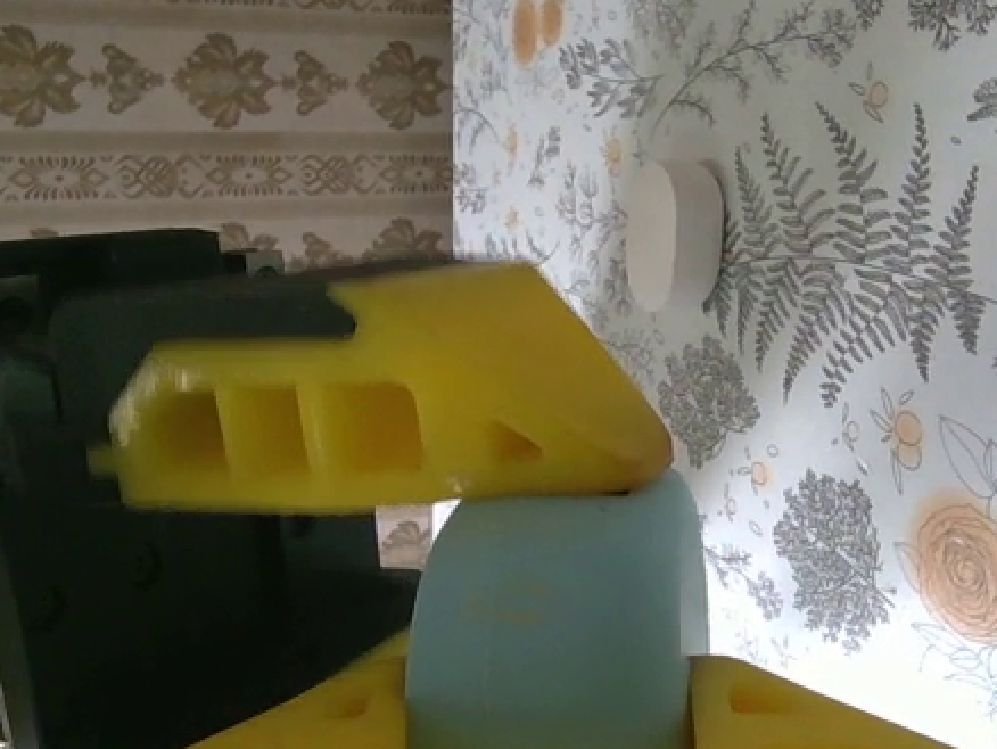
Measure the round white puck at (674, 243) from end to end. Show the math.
Physical size ≈ 5.4 cm
Edges: (674, 165), (674, 306)
Apparent size = 306 - 165 = 141 px
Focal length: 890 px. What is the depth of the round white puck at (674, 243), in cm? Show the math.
Depth = focal length · physical size / apparent size = 890 · 5.4 / 141 = 34.1 cm
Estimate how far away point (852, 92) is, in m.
0.28
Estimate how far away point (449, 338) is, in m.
0.10
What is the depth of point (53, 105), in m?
0.64
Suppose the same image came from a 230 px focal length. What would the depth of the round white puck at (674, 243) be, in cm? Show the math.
Depth = focal length · physical size / apparent size = 230 · 5.4 / 141 = 8.8 cm
